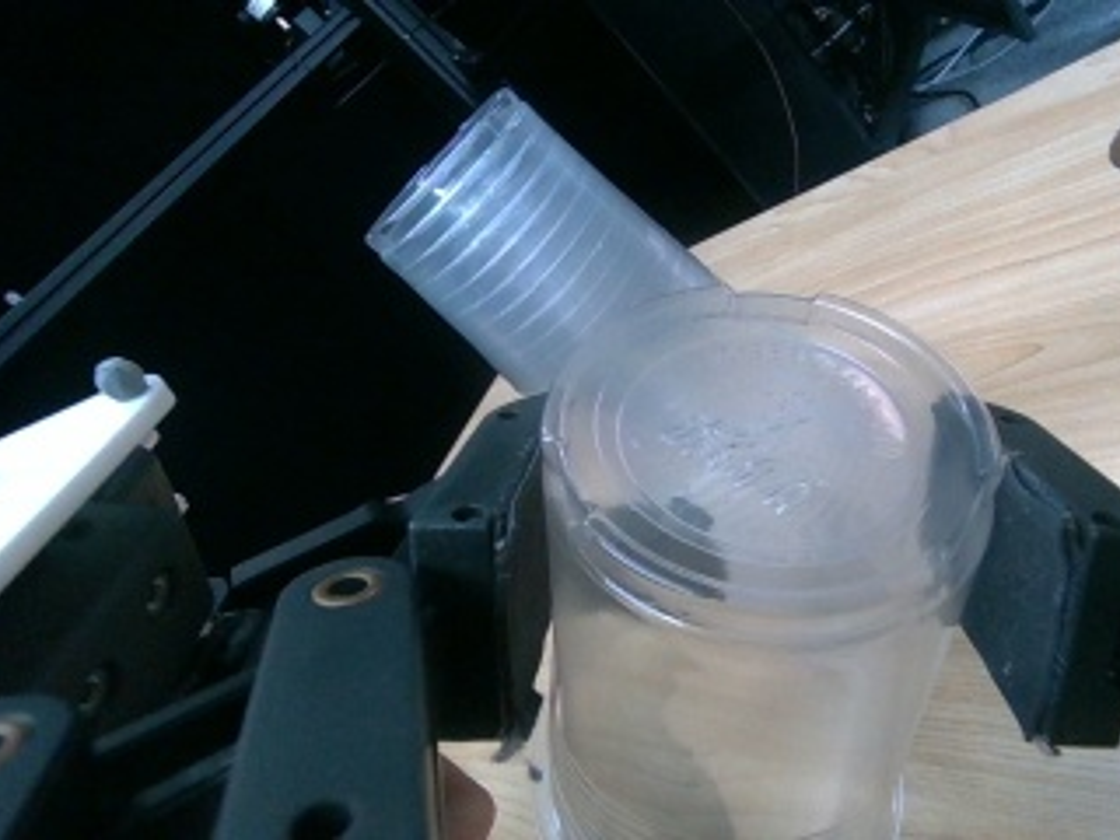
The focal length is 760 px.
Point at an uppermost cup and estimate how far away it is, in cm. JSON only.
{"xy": [512, 236], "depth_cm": 16.4}
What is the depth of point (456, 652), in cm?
7.3
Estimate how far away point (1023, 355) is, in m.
0.272
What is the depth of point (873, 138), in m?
1.638
